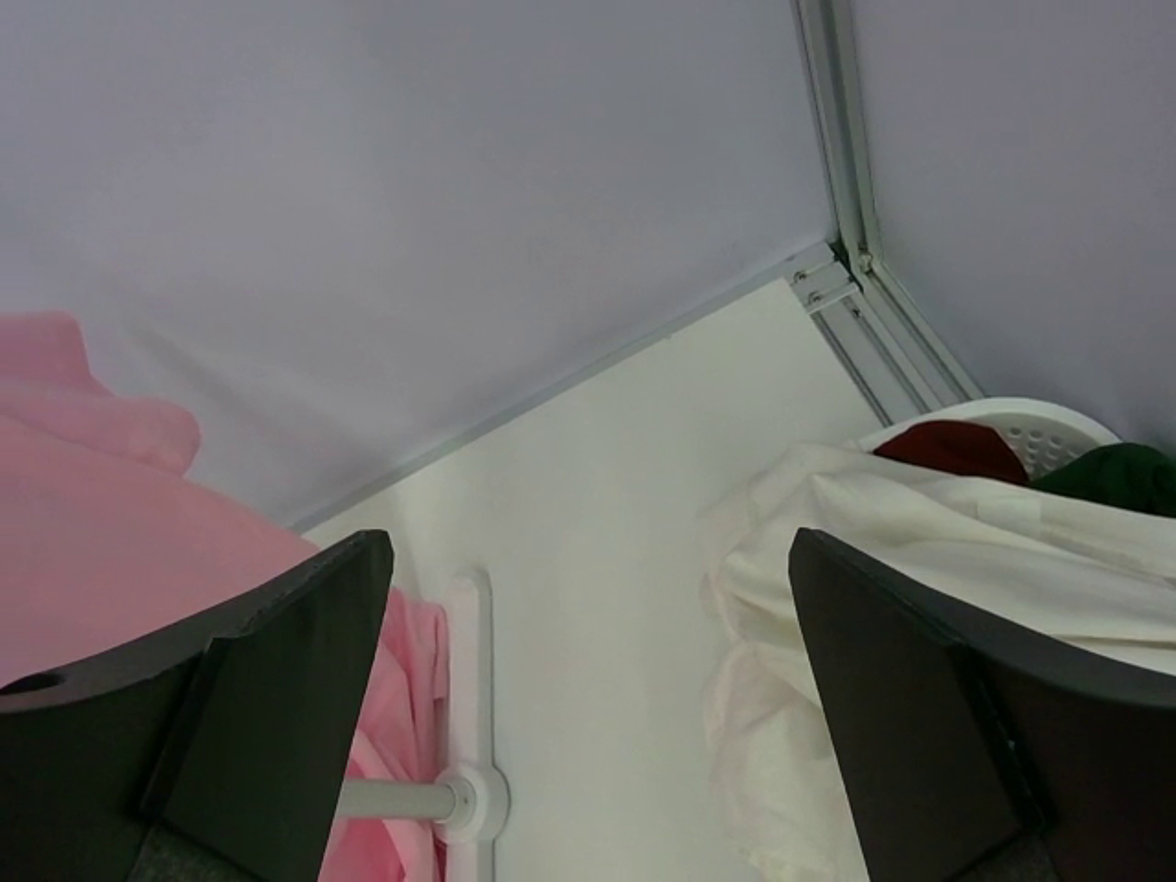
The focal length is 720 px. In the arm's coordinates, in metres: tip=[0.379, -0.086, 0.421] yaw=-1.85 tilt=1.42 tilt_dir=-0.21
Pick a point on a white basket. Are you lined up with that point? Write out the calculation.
White basket: at (1048, 436)
Spot straight below the gripper: (804, 737)
Offset right in the image ≈ 0.167 m
Offset up in the image ≈ 0.177 m
Image right, in the arm's axes = (cos(yaw), sin(yaw)) = (cos(-1.85), sin(-1.85)) = (-0.276, -0.961)
Image up, in the arm's axes = (-sin(yaw), cos(yaw)) = (0.961, -0.276)
Move = offset right × image right + offset up × image up = 0.167 × (-0.276, -0.961) + 0.177 × (0.961, -0.276) = (0.124, -0.209) m
New position = tip + move = (0.379, -0.086) + (0.124, -0.209) = (0.503, -0.295) m
Distance to move = √(0.124² + (-0.209)²) = 0.243 m
Lined up (within 0.02 m)? 0.243 ≥ 0.02, so no
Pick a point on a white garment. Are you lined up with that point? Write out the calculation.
White garment: at (1075, 570)
Spot straight below the gripper: (804, 737)
Offset right in the image ≈ 0.137 m
Offset up in the image ≈ 0.061 m
Image right, in the arm's axes = (cos(yaw), sin(yaw)) = (cos(-1.85), sin(-1.85)) = (-0.276, -0.961)
Image up, in the arm's axes = (-sin(yaw), cos(yaw)) = (0.961, -0.276)
Move = offset right × image right + offset up × image up = 0.137 × (-0.276, -0.961) + 0.061 × (0.961, -0.276) = (0.021, -0.148) m
New position = tip + move = (0.379, -0.086) + (0.021, -0.148) = (0.400, -0.234) m
Distance to move = √(0.021² + (-0.148)²) = 0.149 m
Lined up (within 0.02 m)? 0.149 ≥ 0.02, so no
